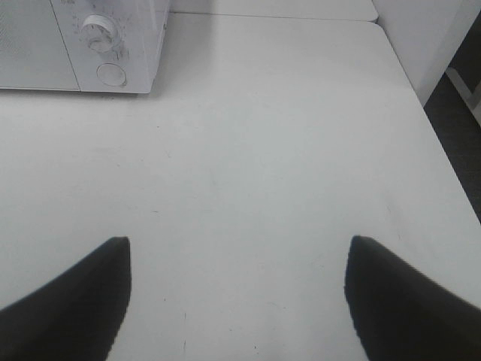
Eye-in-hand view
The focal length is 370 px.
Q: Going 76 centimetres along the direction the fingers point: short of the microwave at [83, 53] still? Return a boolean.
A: False
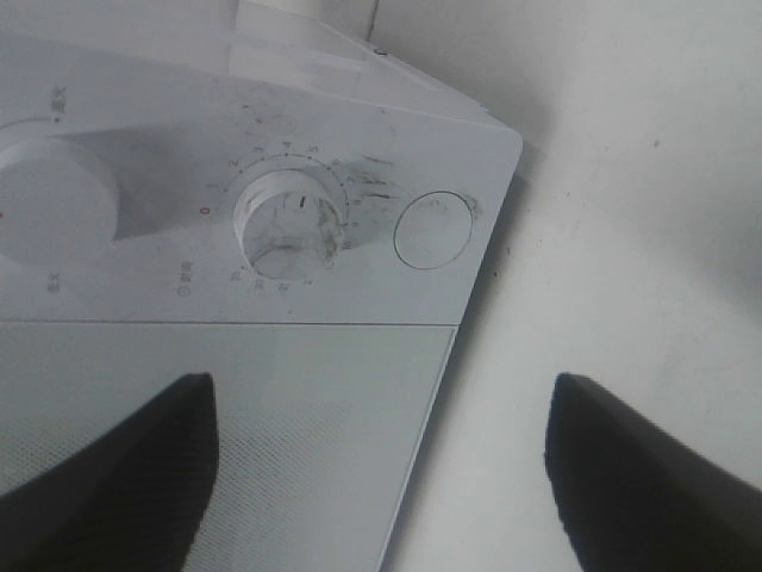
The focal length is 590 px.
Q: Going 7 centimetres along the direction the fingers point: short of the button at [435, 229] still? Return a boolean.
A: True
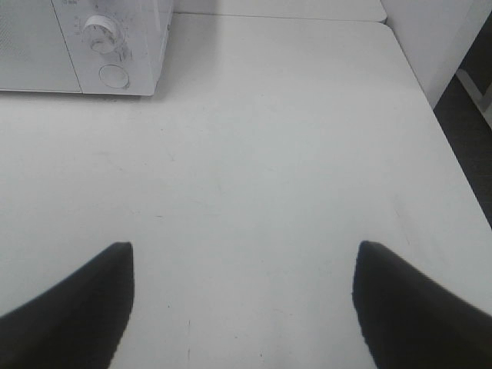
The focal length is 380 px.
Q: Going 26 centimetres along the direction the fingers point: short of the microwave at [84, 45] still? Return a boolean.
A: True
